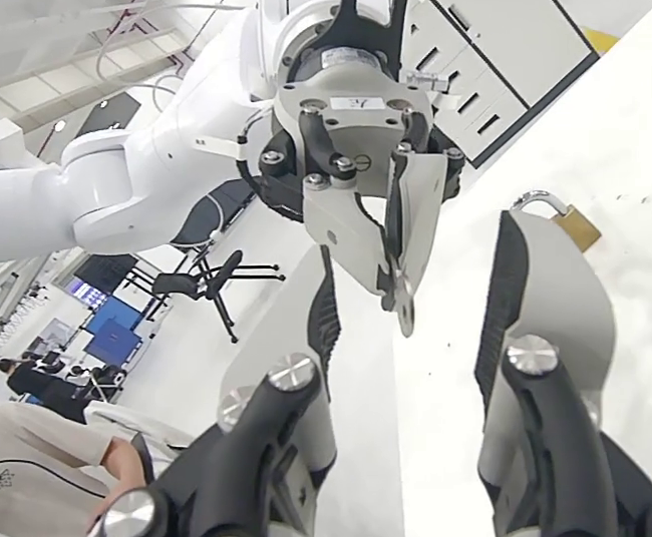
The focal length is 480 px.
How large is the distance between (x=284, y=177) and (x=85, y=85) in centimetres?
663.7

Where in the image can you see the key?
(403, 306)

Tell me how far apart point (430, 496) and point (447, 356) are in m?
0.111

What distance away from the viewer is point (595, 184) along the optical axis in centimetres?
34.6

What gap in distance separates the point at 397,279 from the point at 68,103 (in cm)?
665.1

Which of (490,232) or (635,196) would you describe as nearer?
(635,196)

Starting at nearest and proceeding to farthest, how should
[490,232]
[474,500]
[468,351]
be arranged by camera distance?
[474,500]
[468,351]
[490,232]

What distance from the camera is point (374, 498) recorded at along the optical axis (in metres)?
1.662

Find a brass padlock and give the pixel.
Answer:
(575, 222)

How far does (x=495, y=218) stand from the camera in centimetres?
44.8

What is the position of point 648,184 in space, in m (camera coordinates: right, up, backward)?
(0.218, 0.057, -0.297)

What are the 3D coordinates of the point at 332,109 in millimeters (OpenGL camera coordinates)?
(4, 72, -215)

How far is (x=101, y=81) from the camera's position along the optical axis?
586.7cm

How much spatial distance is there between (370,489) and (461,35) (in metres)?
1.844

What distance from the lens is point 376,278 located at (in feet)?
0.577

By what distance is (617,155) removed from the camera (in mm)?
344

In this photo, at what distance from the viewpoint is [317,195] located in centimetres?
19.5

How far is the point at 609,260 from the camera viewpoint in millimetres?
291

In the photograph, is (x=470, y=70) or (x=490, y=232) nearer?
(x=490, y=232)
